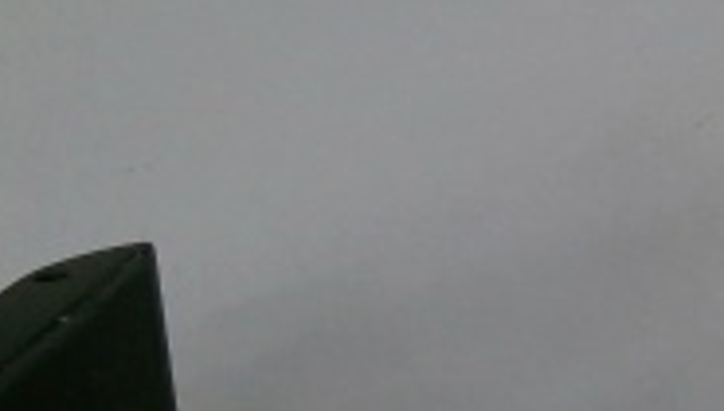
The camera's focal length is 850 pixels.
Prompt: What is the depth value of the spot at [424, 307]?
Response: 0.145 meters

Prompt: What is the depth value of the spot at [557, 244]?
Response: 0.149 meters

Prompt: What is the depth value of the spot at [354, 389]?
Response: 0.138 meters

